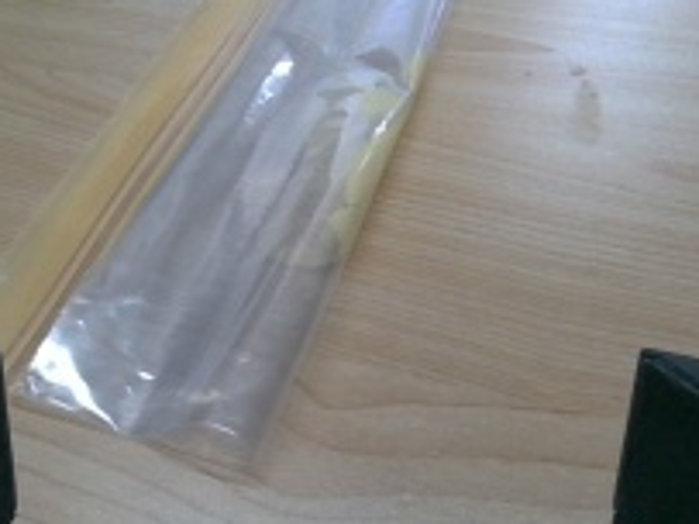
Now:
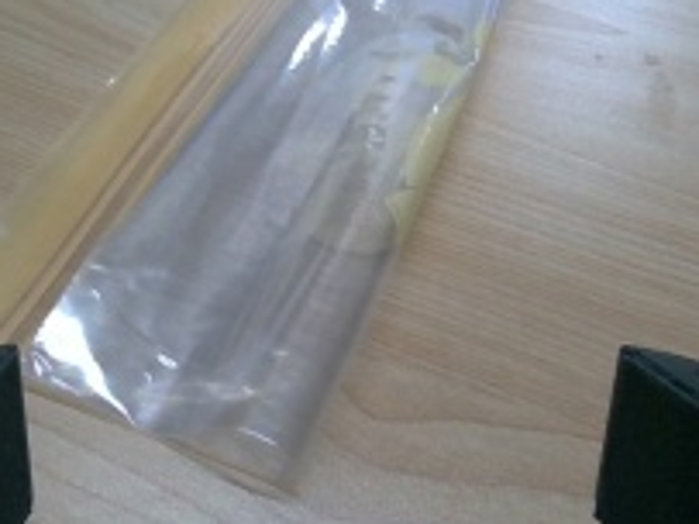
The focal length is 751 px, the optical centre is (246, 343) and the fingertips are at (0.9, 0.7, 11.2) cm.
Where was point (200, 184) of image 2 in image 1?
[170, 223]
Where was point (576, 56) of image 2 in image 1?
[508, 75]
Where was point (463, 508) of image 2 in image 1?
[407, 479]
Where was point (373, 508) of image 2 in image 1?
[328, 484]
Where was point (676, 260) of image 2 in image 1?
[601, 246]
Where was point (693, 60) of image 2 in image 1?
[616, 67]
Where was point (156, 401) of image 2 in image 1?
[136, 409]
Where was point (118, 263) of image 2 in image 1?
[100, 296]
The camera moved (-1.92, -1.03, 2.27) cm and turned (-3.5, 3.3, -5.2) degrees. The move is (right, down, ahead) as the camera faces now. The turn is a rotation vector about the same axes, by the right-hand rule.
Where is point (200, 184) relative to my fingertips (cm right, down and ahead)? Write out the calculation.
Match in image 1: (170, 223)
Lens distortion: small
Without the rotation = (170, 223) rotated by (3.5, -3.3, 5.2) degrees = (138, 166)
Parallax in x = 138 - 200 = -62 px
Pixels from centre = 138 - 246 = -108 px
Depth = (focal length * move right - pixels from centre * move ahead) / parallax = (751 * (-1.92) - (-108) * 2.27) / (-62) = (-1441.92 - (-245.16)) / (-62) = -1196.76 / (-62) = 19.3 cm
Right of the camera = (x - centre x) * depth / focal length = (200 - 246) * 19.3 / 751 = -1.2 cm
Down from the camera = (y - centre y) * depth / focal length = (184 - 343) * 19.3 / 751 = -4.1 cm
From the fingertips = (right, down, depth) - fingertips = (-1.2, -4.1, 19.3) - (0.9, 0.7, 11.2) = (-2.1, -4.8, 8.1) cm
Between the fingers? no
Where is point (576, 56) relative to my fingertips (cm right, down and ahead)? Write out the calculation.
Match in image 1: (508, 75)
Lens distortion: small
Without the rotation = (508, 75) rotated by (3.5, -3.3, 5.2) degrees = (491, 51)
Parallax in x = 491 - 576 = -85 px
Pixels from centre = 491 - 246 = 245 px
Depth = (focal length * move right - pixels from centre * move ahead) / parallax = (751 * (-1.92) - 245 * 2.27) / (-85) = (-1441.92 - 556.15) / (-85) = -1998.07 / (-85) = 23.5 cm
Right of the camera = (x - centre x) * depth / focal length = (576 - 246) * 23.5 / 751 = 10.3 cm
Down from the camera = (y - centre y) * depth / focal length = (56 - 343) * 23.5 / 751 = -9.0 cm
From the fingertips = (right, down, depth) - fingertips = (10.3, -9.0, 23.5) - (0.9, 0.7, 11.2) = (9.4, -9.7, 12.3) cm
Between the fingers? no
